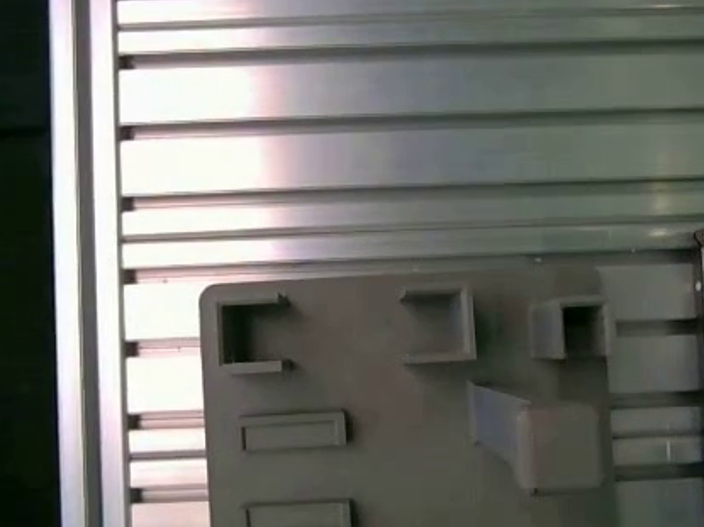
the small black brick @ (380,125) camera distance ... Small black brick not found
spatial distance the point at (212,107) to the point at (346,441) ... 19.7 centimeters
the point at (642,493) depth ... 35.5 centimeters
depth at the grey moulded tray @ (368,482) ... 34.9 centimeters
